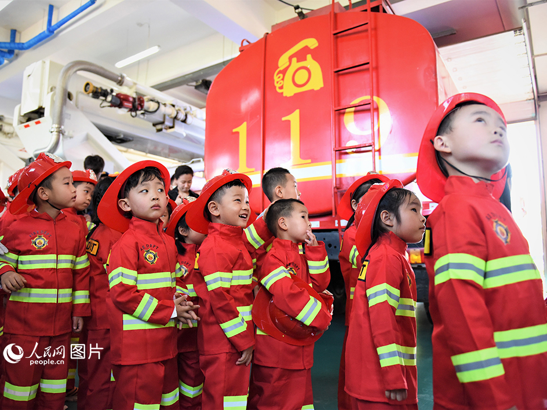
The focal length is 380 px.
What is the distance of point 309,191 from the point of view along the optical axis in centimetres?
322

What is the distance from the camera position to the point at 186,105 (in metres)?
7.43

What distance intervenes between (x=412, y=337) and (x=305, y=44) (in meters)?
2.69

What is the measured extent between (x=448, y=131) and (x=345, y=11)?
8.44ft

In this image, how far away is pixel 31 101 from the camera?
540 centimetres

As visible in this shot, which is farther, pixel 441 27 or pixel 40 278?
pixel 441 27

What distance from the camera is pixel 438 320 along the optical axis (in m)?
1.14

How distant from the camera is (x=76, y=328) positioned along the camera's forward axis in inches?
88.5

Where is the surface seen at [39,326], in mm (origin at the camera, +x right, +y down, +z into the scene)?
(-1301, 675, 2092)

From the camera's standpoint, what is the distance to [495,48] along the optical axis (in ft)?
19.1

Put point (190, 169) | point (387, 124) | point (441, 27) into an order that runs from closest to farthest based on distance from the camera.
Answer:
1. point (387, 124)
2. point (190, 169)
3. point (441, 27)

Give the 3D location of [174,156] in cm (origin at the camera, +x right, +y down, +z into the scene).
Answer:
(-253, -125, 959)

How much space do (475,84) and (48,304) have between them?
25.8 ft

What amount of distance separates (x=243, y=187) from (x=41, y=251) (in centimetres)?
122

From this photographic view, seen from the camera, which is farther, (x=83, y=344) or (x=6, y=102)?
(x=6, y=102)

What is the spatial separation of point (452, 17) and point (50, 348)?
5.73m

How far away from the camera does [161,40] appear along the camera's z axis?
313 inches

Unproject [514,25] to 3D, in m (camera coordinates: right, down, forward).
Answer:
(3.26, -2.44, 5.11)

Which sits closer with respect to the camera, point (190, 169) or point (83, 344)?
point (83, 344)

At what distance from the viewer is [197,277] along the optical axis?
7.09 feet

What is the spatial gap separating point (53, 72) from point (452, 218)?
6011 mm

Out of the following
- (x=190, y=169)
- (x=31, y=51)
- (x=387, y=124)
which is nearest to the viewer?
(x=387, y=124)

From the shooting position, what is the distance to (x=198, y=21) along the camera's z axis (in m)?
7.14
